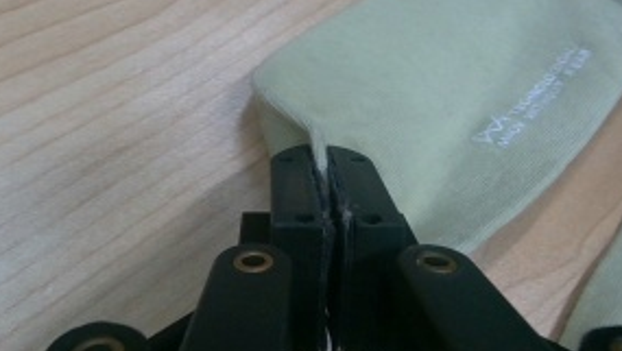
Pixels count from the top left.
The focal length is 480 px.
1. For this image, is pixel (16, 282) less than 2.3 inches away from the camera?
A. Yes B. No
B
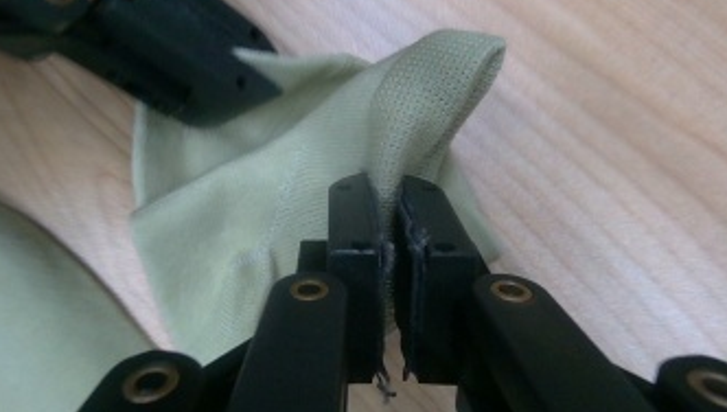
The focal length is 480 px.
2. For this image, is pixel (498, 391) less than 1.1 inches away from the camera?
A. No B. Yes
A
